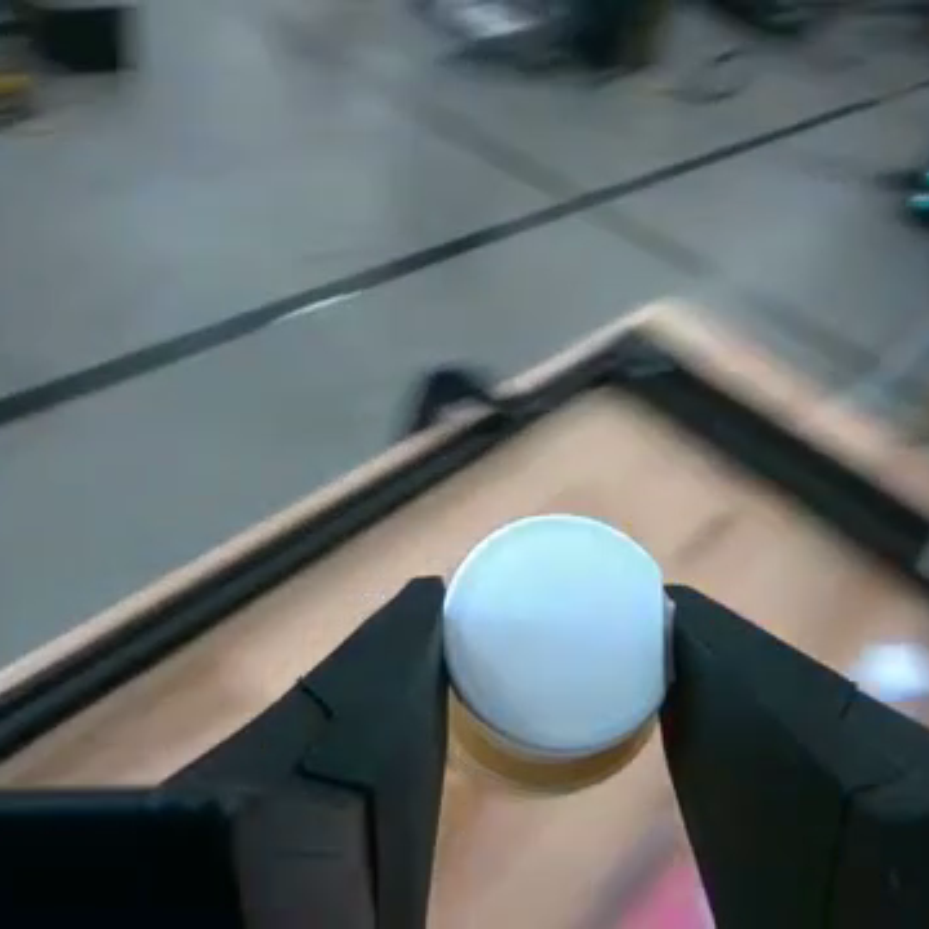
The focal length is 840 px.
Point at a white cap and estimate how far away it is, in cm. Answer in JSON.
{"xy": [556, 618], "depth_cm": 9.2}
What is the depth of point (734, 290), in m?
2.82
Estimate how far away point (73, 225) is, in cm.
222.2
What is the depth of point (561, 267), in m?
2.68
